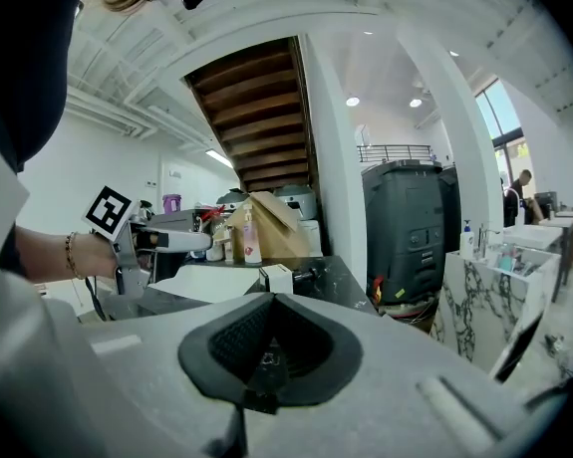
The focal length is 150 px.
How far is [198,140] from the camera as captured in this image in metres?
2.335

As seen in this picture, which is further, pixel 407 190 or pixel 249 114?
pixel 249 114

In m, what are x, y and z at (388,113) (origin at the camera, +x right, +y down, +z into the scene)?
(4.033, -4.435, 4.318)

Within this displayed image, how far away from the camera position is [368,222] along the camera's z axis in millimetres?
1019

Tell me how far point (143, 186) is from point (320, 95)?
282.3cm

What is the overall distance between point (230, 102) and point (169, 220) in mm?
1612

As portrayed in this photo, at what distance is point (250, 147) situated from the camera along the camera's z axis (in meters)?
2.019

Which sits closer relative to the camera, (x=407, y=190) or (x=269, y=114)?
(x=407, y=190)

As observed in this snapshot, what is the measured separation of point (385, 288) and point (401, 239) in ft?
1.083

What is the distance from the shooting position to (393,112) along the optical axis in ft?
13.837

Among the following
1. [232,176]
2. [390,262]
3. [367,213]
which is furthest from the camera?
[232,176]

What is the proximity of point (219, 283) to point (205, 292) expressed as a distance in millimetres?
68

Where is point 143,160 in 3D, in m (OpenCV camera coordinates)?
(-2.376, -1.113, 1.740)

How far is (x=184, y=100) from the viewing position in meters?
1.278

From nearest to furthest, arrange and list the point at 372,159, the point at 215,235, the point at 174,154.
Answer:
the point at 215,235 < the point at 174,154 < the point at 372,159

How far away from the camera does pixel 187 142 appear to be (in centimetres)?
237.9

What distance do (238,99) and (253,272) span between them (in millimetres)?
2005

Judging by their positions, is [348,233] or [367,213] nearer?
[348,233]

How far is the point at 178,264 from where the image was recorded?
0.228 metres

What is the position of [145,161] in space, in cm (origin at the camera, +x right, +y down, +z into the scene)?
(-236.4, -111.5, 179.8)

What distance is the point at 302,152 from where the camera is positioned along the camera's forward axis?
211.3cm

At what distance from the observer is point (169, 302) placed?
0.296 m

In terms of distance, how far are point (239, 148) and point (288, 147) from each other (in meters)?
0.747
